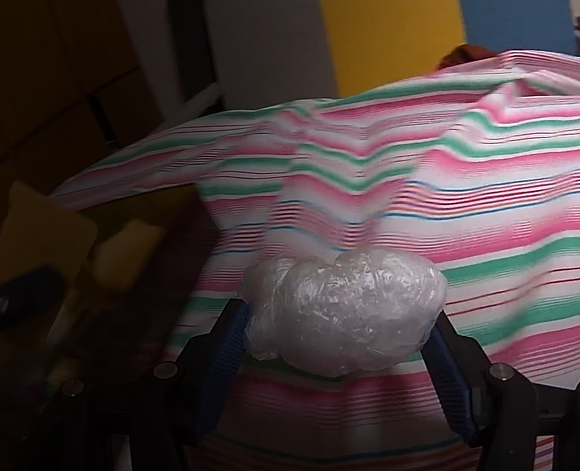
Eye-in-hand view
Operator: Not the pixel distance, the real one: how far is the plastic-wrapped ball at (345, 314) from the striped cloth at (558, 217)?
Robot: 19.4 cm.
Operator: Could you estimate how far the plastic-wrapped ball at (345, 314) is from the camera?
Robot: 9.7 cm.
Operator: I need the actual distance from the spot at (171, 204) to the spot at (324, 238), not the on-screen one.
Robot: 14.7 cm.
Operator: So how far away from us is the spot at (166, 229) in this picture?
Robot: 22.4 cm.
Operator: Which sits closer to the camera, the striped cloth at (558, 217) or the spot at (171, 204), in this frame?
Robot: The striped cloth at (558, 217).
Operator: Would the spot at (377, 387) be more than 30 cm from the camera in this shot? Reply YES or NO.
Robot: NO.
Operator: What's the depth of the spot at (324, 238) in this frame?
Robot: 24.0 cm.
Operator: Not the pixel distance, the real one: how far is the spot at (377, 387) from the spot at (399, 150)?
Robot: 23.1 cm.
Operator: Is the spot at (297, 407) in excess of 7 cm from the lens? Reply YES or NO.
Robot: YES.
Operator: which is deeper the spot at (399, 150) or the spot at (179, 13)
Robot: The spot at (179, 13).
